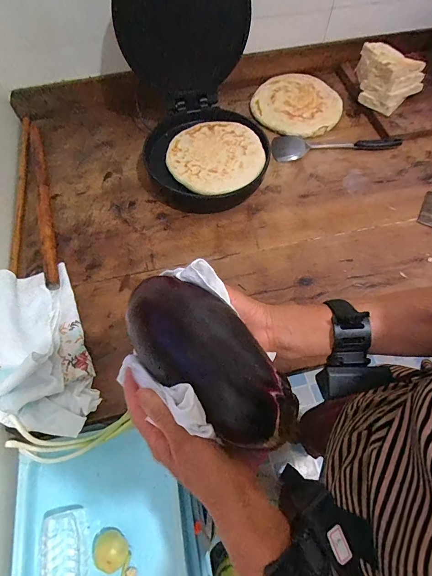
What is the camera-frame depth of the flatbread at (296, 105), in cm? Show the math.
Opposite edges: (249, 105), (343, 105)
Actual size across the line of sight ≈ 26.5 cm
Size in pixels = 343 - 249 = 94 px
Focal length ≈ 320 px
Depth = focal length · actual size / size in pixels = 320 · 26.5 / 94 = 90.2 cm
